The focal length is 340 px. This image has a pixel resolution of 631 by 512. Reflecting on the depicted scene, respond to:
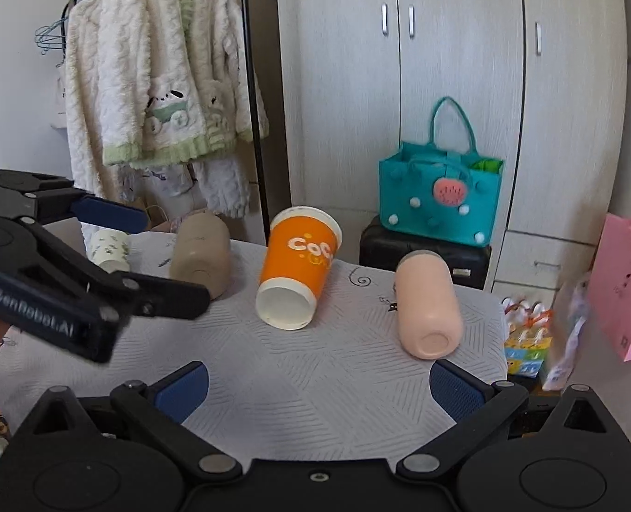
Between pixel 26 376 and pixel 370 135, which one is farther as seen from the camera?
pixel 370 135

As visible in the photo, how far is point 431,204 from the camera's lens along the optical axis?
803 millimetres

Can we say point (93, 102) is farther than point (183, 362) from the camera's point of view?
Yes

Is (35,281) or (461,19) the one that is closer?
(35,281)

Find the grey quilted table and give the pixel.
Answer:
(314, 380)

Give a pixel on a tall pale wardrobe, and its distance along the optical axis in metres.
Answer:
(462, 48), 0.753 metres

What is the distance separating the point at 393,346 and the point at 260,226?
3.614 feet

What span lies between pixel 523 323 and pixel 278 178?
3.474 ft

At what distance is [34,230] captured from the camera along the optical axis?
10.6cm

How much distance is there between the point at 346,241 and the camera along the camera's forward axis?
45.00 inches

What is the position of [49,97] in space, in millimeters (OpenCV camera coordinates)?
(-1127, -711, 1037)

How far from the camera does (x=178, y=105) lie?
0.759 meters

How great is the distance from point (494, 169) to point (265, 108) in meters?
0.764

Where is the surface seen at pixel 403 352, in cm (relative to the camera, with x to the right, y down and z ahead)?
(8.4, 9.1, 31.3)

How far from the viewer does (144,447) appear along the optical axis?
0.054 meters

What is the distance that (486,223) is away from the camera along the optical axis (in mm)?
771

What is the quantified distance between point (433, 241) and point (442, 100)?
0.385 metres

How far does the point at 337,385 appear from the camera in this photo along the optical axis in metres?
0.283

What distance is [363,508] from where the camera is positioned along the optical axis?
4.3 cm
